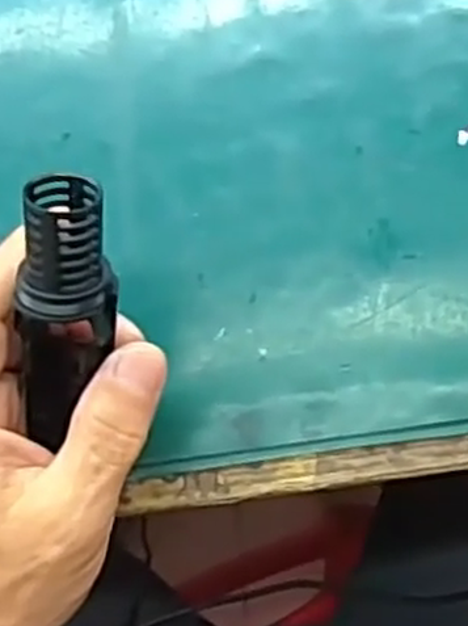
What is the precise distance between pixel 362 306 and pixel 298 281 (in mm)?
29

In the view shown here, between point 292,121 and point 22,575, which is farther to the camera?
point 292,121

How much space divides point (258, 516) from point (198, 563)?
0.085 metres

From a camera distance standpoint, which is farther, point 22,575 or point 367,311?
point 367,311

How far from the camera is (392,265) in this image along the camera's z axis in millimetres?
374

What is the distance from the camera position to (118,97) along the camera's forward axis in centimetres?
39.8

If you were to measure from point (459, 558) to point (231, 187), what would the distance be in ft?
1.102

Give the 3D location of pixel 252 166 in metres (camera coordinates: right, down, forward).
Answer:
(0.008, -0.063, 0.385)

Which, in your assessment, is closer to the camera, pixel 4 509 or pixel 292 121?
pixel 4 509

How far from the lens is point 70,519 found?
29.4 cm

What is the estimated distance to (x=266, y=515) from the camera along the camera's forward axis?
1.088 m

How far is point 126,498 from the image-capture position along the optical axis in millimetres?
367

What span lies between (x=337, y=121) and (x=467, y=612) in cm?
33.2

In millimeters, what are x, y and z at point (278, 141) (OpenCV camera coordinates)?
(19, -74, 385)

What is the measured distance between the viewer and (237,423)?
14.52 inches

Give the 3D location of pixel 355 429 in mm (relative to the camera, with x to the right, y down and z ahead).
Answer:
(49, 46, 363)

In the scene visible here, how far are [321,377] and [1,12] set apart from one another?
215mm

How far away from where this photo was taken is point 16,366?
0.316 meters

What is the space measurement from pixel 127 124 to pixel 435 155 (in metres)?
0.134

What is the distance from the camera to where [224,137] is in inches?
15.32

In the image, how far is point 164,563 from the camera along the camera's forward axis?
107.6 centimetres
